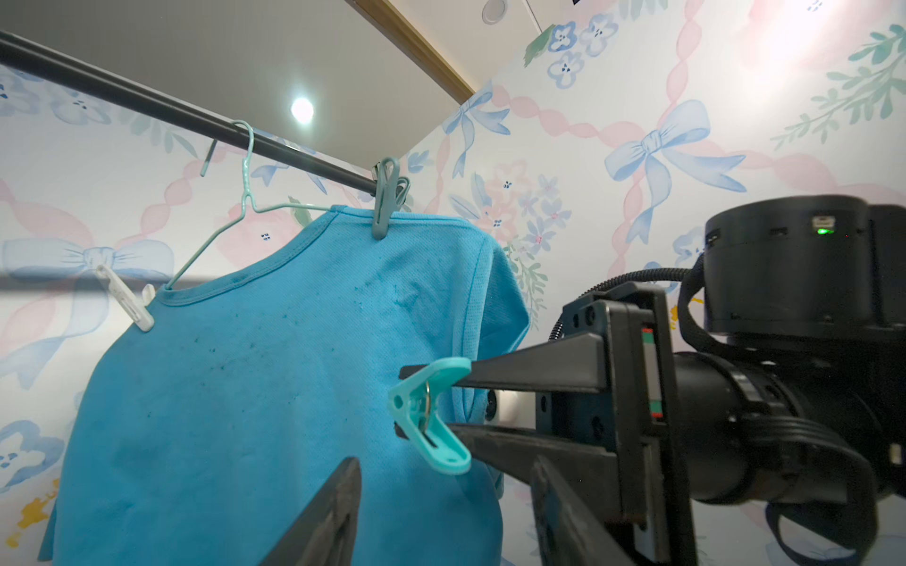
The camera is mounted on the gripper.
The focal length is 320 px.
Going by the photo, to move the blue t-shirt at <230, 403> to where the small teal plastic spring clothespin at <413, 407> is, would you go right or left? right
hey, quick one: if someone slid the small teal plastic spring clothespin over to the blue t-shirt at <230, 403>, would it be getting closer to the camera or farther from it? farther
